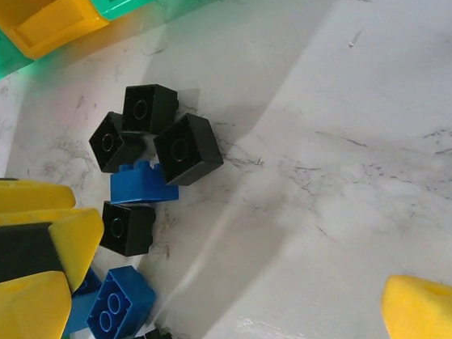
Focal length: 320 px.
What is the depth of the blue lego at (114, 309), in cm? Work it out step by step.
True size ≈ 3.6 cm
Edges: (96, 300), (143, 323)
Size in pixels = √((143 - 96)² + (323 - 300)²) = 52 px
Depth = focal length · true size / size in pixels = 320 · 3.6 / 52 = 22.2 cm
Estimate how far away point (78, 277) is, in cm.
14.9
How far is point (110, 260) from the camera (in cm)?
25.1
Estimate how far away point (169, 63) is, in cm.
22.8
